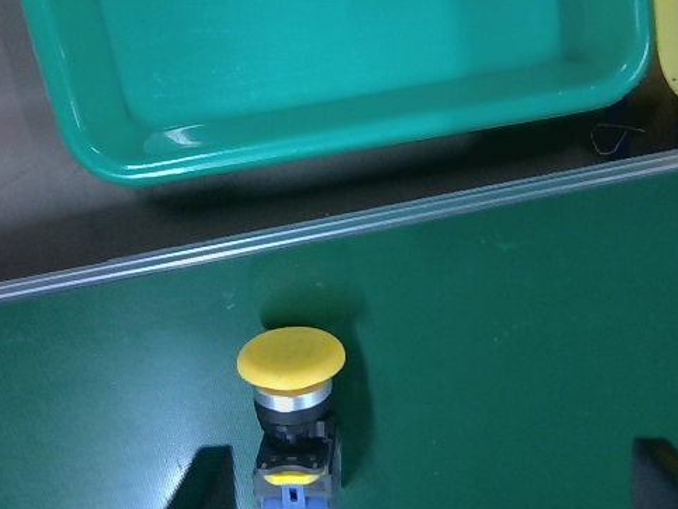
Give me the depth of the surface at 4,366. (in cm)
26.4 cm from the camera.

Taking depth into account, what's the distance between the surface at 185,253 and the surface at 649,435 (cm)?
Roughly 20.2 cm in a straight line.

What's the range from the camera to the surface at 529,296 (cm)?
It's roughly 24.8 cm from the lens.

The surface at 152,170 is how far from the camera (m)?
I'd say 0.282 m.

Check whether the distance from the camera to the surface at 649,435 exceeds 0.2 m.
yes

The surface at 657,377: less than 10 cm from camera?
no

